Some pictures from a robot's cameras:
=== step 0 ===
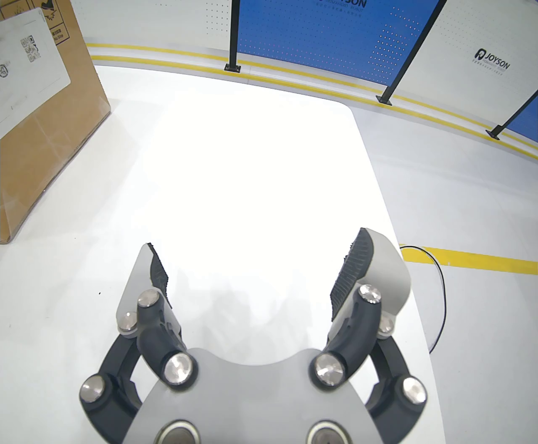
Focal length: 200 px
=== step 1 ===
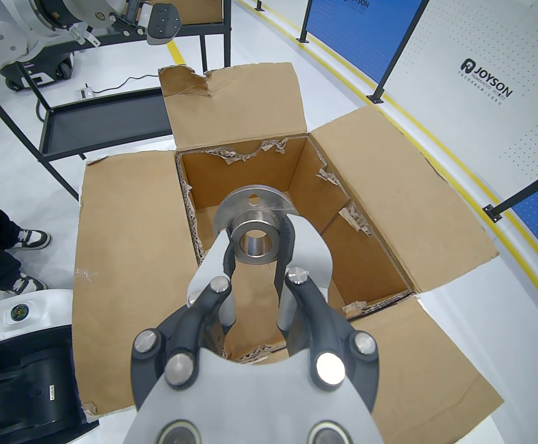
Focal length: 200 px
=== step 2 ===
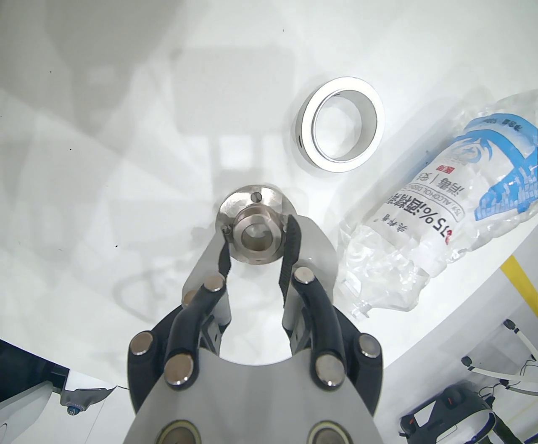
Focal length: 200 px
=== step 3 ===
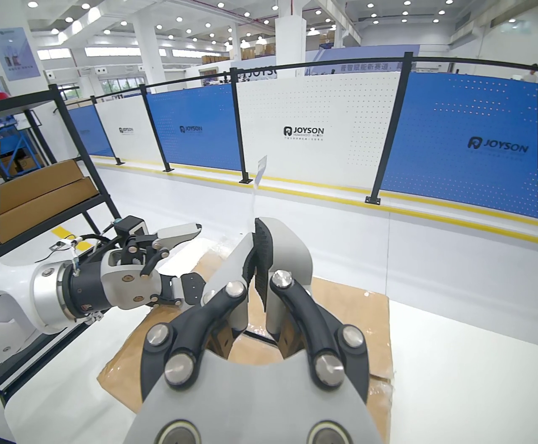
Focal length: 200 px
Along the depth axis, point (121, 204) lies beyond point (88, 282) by 1.91 meters.
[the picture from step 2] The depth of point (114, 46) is 0.10 meters.
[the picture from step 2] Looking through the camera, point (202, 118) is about 0.12 meters away.
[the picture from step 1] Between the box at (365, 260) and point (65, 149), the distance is 0.97 meters.
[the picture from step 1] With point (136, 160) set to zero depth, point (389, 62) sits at 1.39 meters.
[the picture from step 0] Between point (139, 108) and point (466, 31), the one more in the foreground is point (139, 108).
